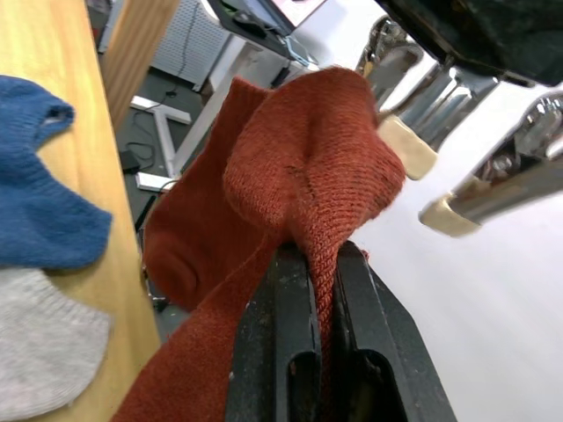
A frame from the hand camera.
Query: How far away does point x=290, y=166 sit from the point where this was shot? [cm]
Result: 9.7cm
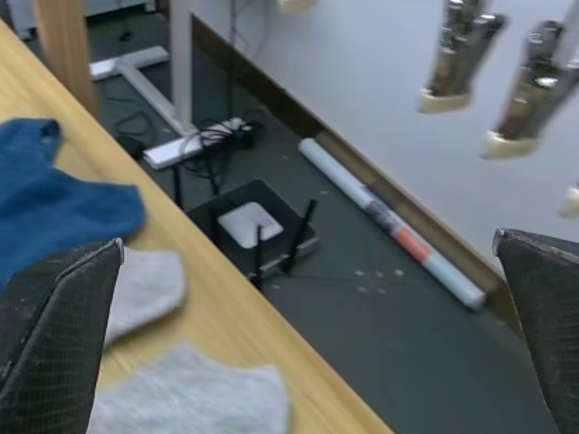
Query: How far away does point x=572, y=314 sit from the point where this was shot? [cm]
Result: 8.3cm
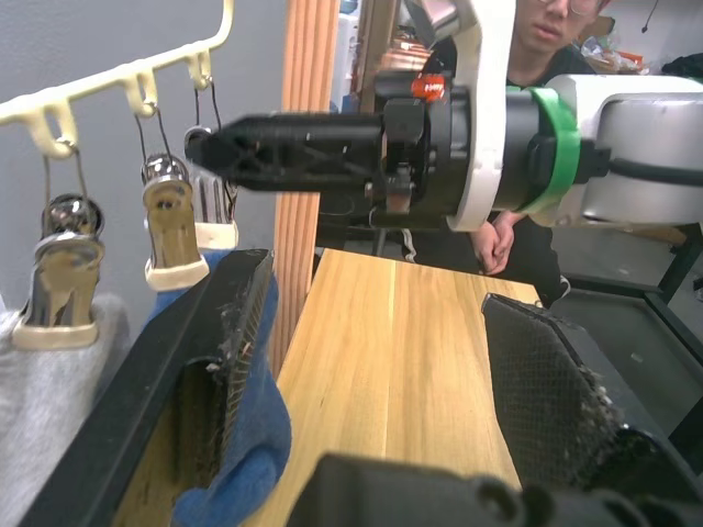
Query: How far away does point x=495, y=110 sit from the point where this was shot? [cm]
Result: 15.2cm
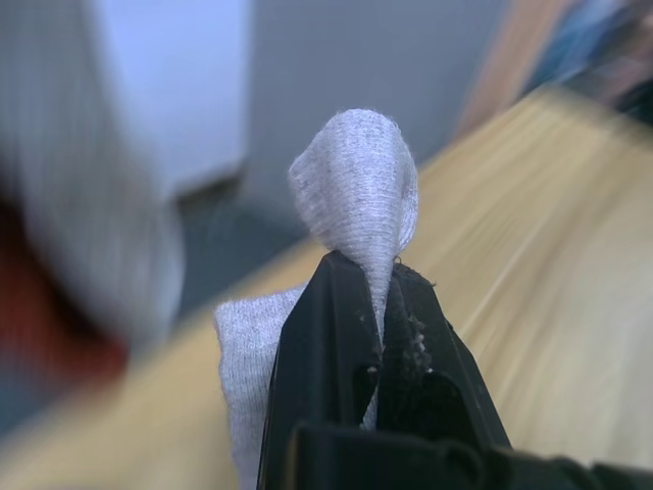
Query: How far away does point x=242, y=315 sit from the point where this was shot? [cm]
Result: 9.0cm
